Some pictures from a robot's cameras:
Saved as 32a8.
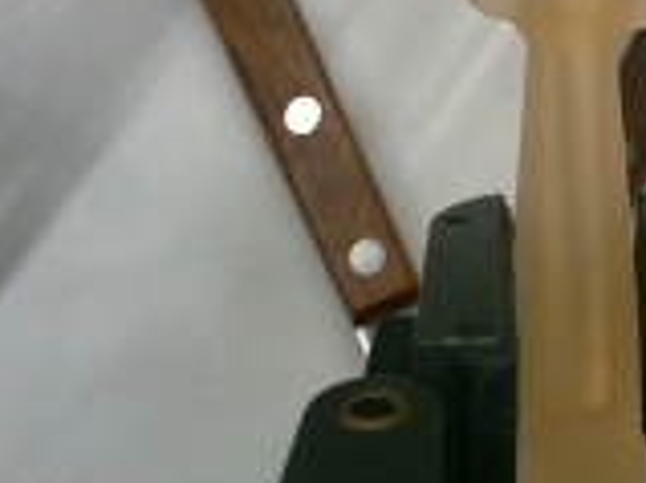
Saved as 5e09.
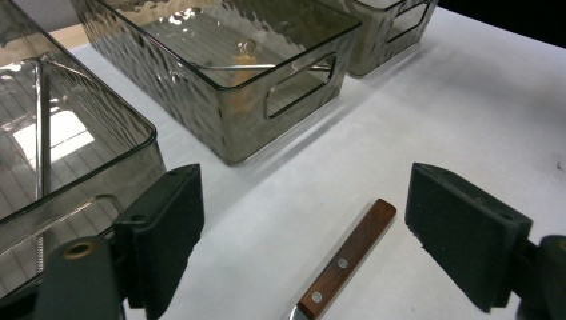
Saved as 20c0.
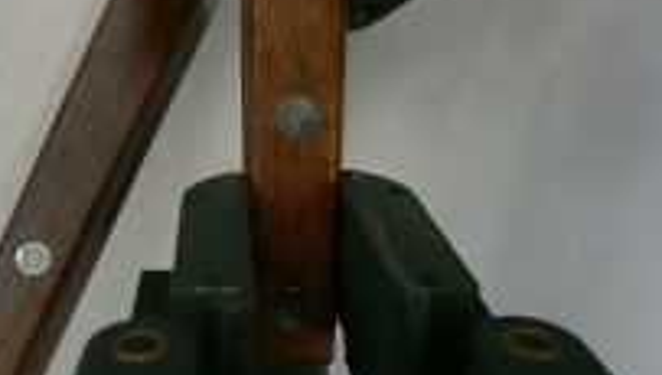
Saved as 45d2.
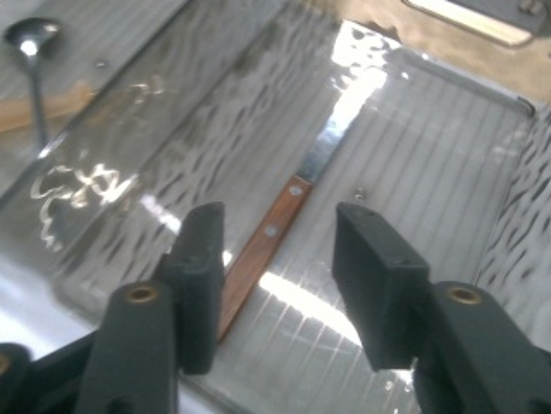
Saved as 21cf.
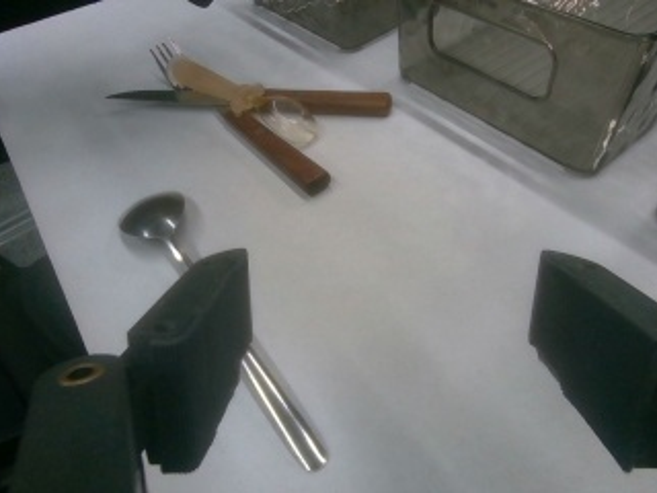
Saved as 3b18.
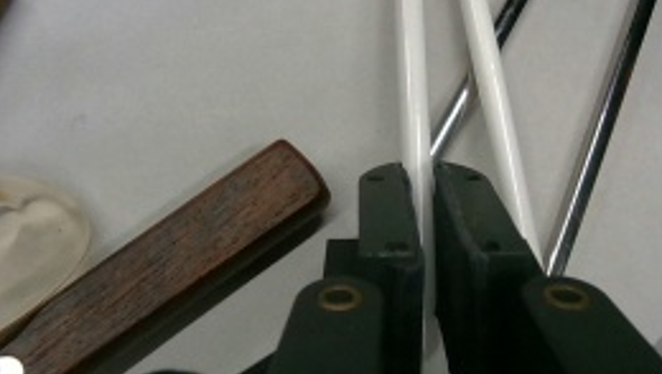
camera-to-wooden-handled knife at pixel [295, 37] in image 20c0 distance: 3.4 inches
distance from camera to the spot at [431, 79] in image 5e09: 13.2 inches
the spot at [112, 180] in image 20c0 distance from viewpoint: 4.8 inches
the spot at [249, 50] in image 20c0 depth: 3.4 inches
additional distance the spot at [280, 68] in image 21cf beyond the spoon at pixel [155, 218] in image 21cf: 3.9 inches
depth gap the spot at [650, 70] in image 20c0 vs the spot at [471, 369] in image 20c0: 3.9 inches
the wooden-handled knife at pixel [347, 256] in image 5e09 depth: 7.1 inches
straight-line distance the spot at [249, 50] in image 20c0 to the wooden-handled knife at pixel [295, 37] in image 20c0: 0.2 inches
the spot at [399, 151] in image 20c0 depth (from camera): 5.8 inches
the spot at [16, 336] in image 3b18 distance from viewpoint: 3.6 inches
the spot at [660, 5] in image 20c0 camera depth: 6.7 inches
